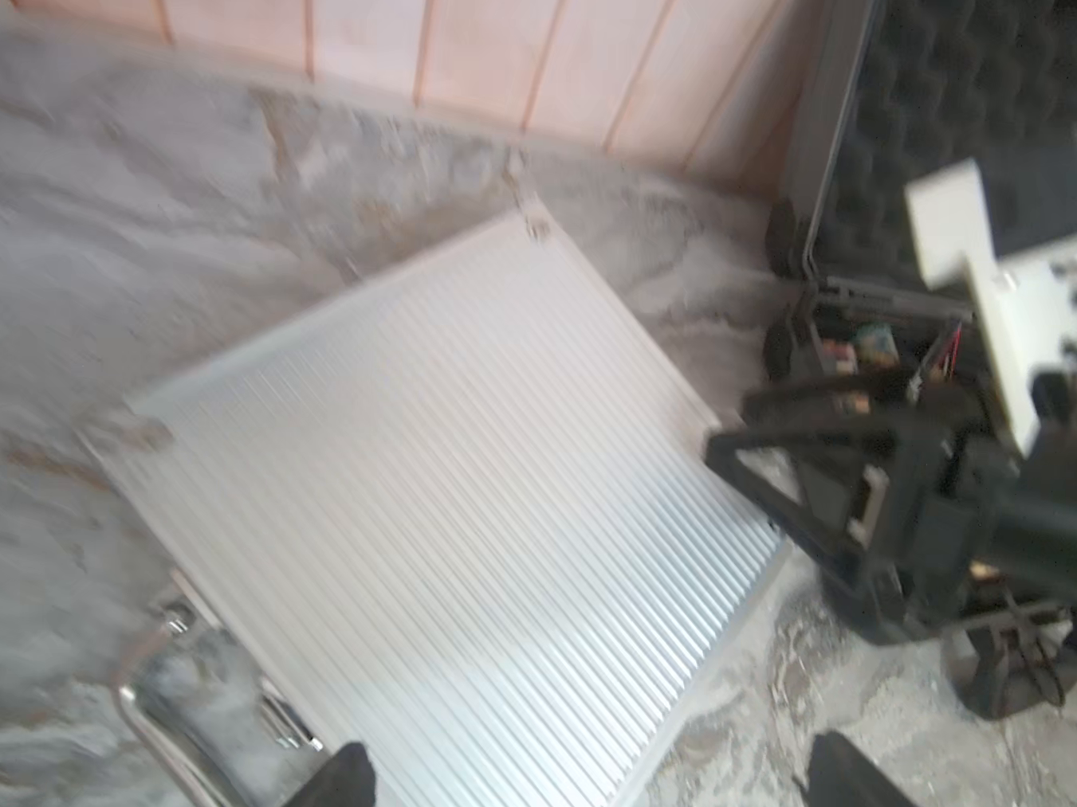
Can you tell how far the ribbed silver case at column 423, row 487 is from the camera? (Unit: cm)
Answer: ~19.5 cm
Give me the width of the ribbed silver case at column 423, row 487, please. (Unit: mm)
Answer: ~194 mm
